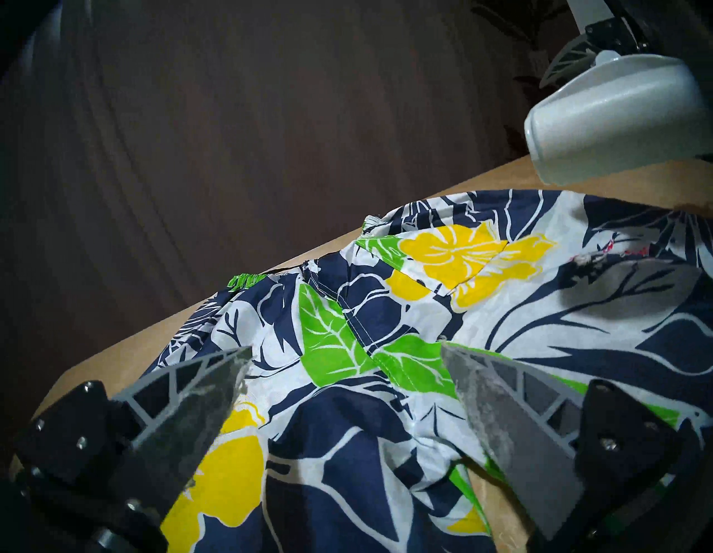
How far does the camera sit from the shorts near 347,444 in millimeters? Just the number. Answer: 100
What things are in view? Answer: Floral garment, table, dark curtain, robot gripper, white cylindrical device, plant leaves
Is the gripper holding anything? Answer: No, its jaws are open and empty
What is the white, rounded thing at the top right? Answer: It looks like a white cylindrical part of another robot arm.
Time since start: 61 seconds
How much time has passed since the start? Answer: 61 seconds
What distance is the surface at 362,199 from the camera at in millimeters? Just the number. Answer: 1161
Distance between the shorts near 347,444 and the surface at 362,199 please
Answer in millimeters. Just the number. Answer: 1133
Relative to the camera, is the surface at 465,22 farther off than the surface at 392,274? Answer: yes
